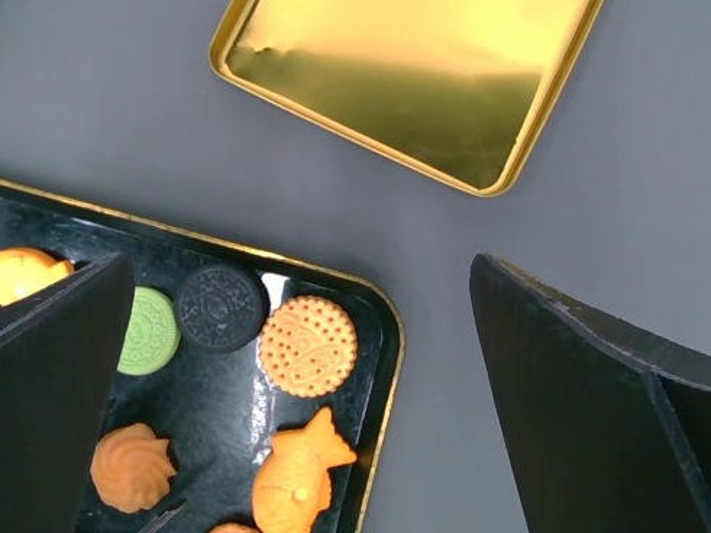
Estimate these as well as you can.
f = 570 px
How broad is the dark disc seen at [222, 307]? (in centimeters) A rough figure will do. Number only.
5

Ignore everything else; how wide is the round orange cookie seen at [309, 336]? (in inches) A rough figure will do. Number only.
2

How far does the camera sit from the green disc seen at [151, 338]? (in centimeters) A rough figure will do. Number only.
29

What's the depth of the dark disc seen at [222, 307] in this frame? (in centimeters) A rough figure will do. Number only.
28

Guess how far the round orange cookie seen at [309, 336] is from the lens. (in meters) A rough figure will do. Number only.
0.28

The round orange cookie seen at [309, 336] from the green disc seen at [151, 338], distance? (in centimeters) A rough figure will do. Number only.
8

